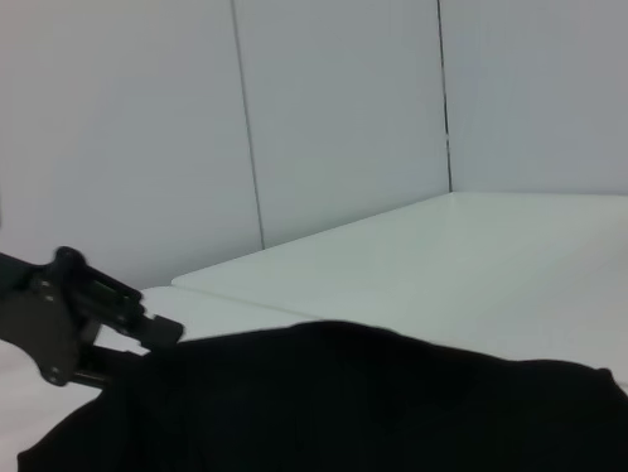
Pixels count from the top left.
The distance separating the wall panels at x=332, y=67 and the spot at x=563, y=112 is roughly 34.9 cm.
A string stretched from the spot at x=618, y=15 to the spot at x=247, y=15 would measure 50.4 cm.
The camera's distance to the spot at x=563, y=112 comes out to 114.1 cm.
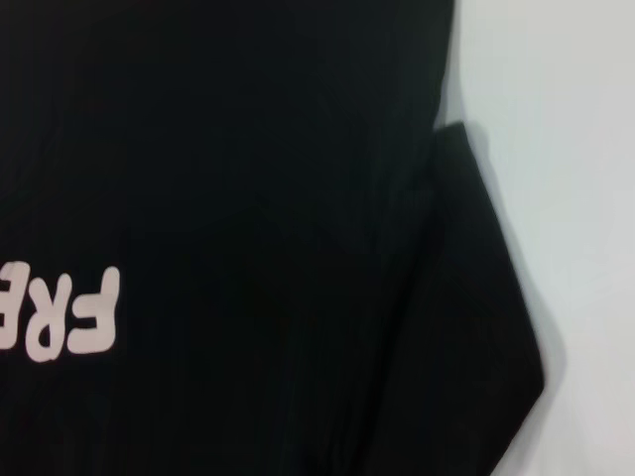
The distance separating the folded sleeve at x=476, y=327 and the lettering at x=59, y=320 is roughly 24.0 cm.
A string stretched from the spot at x=573, y=28 to the spot at x=585, y=55 would measure 1.5 cm.
The camera's distance to the lettering at x=59, y=320 comes out to 34.9 cm.
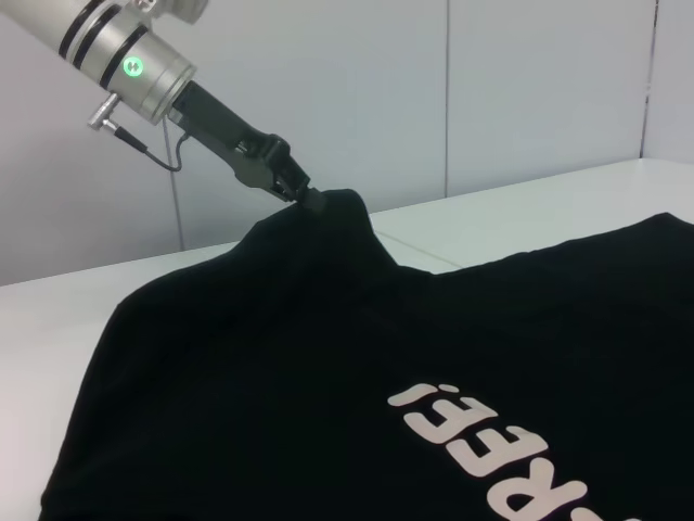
The distance separating the spot at x=153, y=176 and the pale panelled wall at x=522, y=87 is roughly 55.7 cm.
A string stretched from the spot at x=558, y=289 to the spot at x=587, y=176 would measure 50.6 cm.
The camera's distance to the spot at x=153, y=176 comes out to 79.6 cm.
